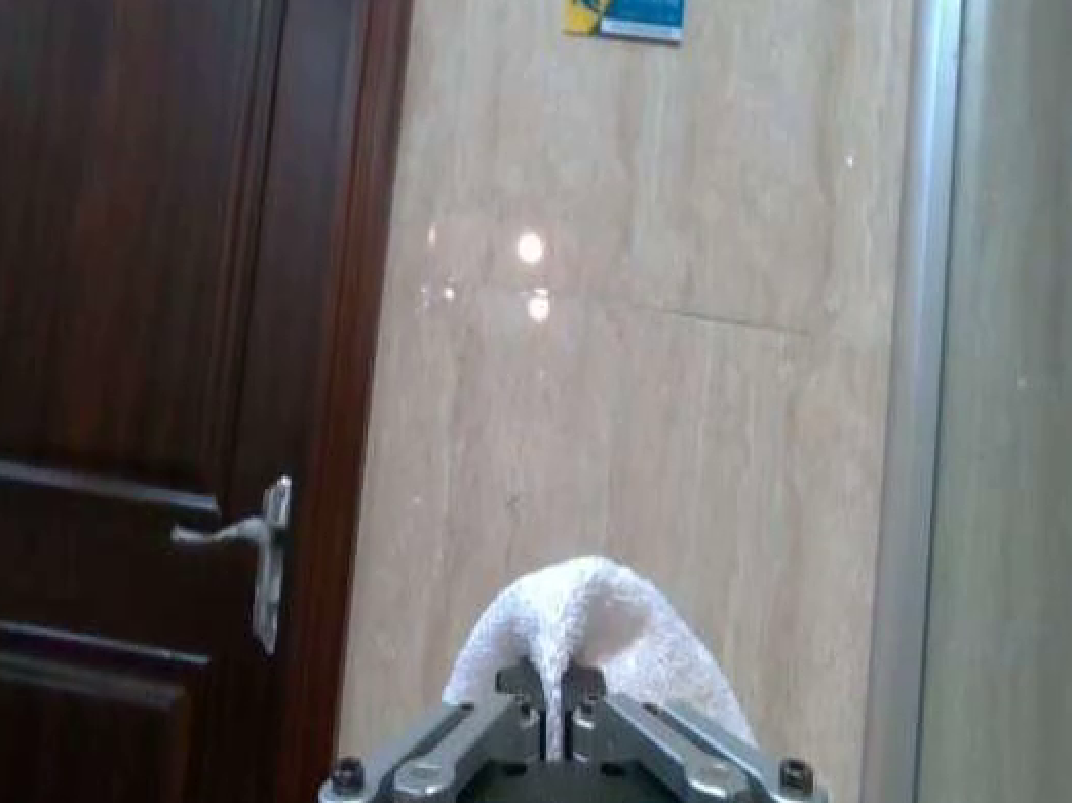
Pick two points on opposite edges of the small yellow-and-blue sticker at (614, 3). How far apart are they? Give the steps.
True size ~ 11.6 cm
Edges: (567, 3), (684, 3)
Apparent size = 684 - 567 = 117 px
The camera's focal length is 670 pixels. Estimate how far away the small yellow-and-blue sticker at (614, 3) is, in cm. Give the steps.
Depth = focal length * true size / apparent size = 670 * 11.6 / 117 = 66.4 cm
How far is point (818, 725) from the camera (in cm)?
62.3
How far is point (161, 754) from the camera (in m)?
0.75
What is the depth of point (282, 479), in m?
0.76
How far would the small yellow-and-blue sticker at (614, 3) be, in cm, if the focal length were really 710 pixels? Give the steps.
Depth = focal length * true size / apparent size = 710 * 11.6 / 117 = 70.4 cm
